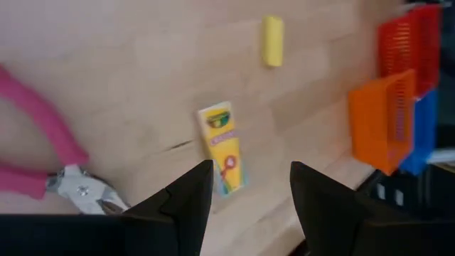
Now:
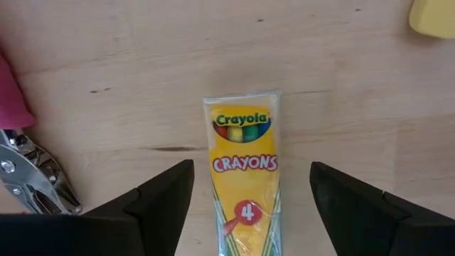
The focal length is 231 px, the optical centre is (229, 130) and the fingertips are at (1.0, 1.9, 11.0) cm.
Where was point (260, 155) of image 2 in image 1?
[229, 131]
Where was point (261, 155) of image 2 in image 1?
[229, 130]
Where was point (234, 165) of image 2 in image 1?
[219, 139]
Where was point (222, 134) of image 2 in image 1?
[211, 125]
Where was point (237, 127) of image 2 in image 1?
[217, 120]
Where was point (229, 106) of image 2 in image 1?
[212, 110]
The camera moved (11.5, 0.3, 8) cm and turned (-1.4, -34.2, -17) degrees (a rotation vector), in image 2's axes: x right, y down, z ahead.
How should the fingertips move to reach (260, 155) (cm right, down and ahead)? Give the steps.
In image 1: (229, 131)
Lens distortion: small
Corrected for the turn = (229, 131) rotated by (1.4, 34.2, 17) degrees = (384, 149)
Disparity in x = 384 - 260 = 124 px
Pixels from centre = 384 - 229 = 155 px
Depth = (focal length * move right - pixels from centre * move ahead) / disparity = (231 * 11.5 - 155 * 8) / 124 = (2656.5 - 1240) / 124 = 1416.5 / 124 = 11.4 cm
Right of the camera = (x - centre x) * depth / focal length = (260 - 229) * 11.4 / 231 = 1.5 cm
Down from the camera = (y - centre y) * depth / focal length = (155 - 130) * 11.4 / 231 = 1.2 cm
From the fingertips = (right, down, depth) - fingertips = (1.5, 1.2, 11.4) - (1.0, 1.9, 11.0) = (0.5, -0.7, 0.4) cm
Would closing now pinch that exact spot? maybe
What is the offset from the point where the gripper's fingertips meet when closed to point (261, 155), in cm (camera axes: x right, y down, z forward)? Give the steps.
In image 1: (229, 130)
Lens distortion: small
Corrected for the turn = (229, 130) rotated by (1.4, 34.2, 17) degrees = (384, 147)
Disparity in x = 384 - 261 = 123 px
Pixels from centre = 384 - 229 = 155 px
Depth = (focal length * move right - pixels from centre * move ahead) / disparity = (231 * 11.5 - 155 * 8) / 123 = (2656.5 - 1240) / 123 = 1416.5 / 123 = 11.5 cm
Right of the camera = (x - centre x) * depth / focal length = (261 - 229) * 11.5 / 231 = 1.6 cm
Down from the camera = (y - centre y) * depth / focal length = (155 - 130) * 11.5 / 231 = 1.2 cm
From the fingertips = (right, down, depth) - fingertips = (1.6, 1.2, 11.5) - (1.0, 1.9, 11.0) = (0.6, -0.7, 0.5) cm
Would closing now pinch that exact spot? maybe
